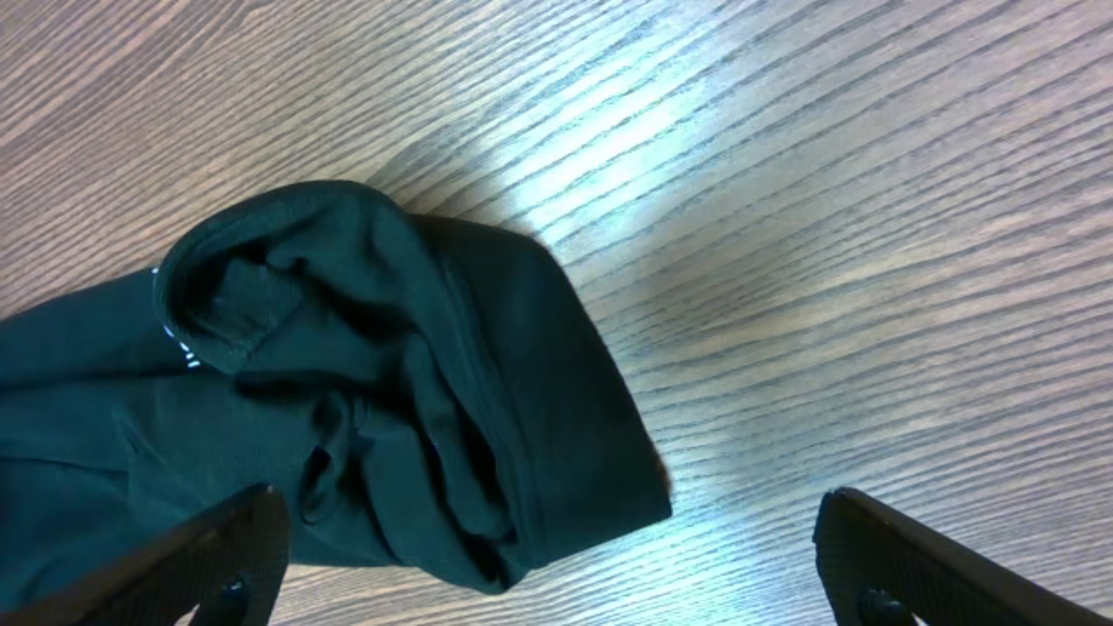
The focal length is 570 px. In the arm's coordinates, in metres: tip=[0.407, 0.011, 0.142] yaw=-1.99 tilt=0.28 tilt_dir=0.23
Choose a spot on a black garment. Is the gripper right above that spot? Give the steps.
Black garment: pixel (366, 366)
Spot straight below the gripper: (613, 321)
Error right in the image ≈ -0.106 m
Error up in the image ≈ -0.021 m
Image right, in the arm's axes = (cos(yaw), sin(yaw)) = (cos(-1.99), sin(-1.99)) = (-0.407, -0.913)
Image up, in the arm's axes = (-sin(yaw), cos(yaw)) = (0.913, -0.407)
Move = error right × image right + error up × image up = -0.106 × (-0.407, -0.913) + (-0.021) × (0.913, -0.407) = (0.024, 0.105) m
Goal = tip + move = (0.407, 0.011) + (0.024, 0.105) = (0.431, 0.116) m
Distance to move = √(0.024² + 0.105²) = 0.108 m
Lined up (within 0.02 m)? 0.108 ≥ 0.02, so no
